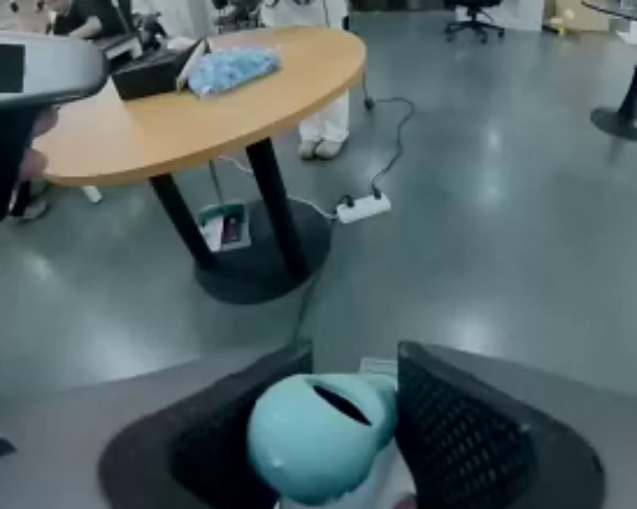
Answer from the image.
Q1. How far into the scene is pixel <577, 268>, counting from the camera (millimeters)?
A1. 1060 mm

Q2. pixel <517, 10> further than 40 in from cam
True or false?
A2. true

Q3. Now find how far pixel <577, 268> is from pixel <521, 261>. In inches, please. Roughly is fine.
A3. 8 in

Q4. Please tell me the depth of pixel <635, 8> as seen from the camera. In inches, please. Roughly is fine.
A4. 41 in

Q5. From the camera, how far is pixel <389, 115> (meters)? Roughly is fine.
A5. 1.91 m

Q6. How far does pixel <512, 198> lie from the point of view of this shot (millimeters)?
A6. 1331 mm

